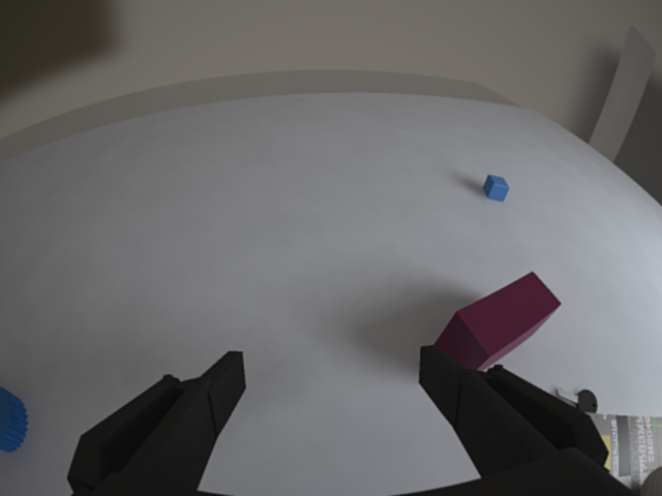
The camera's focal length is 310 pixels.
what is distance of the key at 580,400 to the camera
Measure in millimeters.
Approx. 178 millimeters

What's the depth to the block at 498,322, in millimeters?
Approx. 183 millimeters

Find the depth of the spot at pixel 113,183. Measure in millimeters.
Approx. 352 millimeters

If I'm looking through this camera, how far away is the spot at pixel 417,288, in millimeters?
Approx. 264 millimeters

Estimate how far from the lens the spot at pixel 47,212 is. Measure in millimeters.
Approx. 301 millimeters

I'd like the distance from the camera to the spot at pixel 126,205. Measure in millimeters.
Approx. 319 millimeters

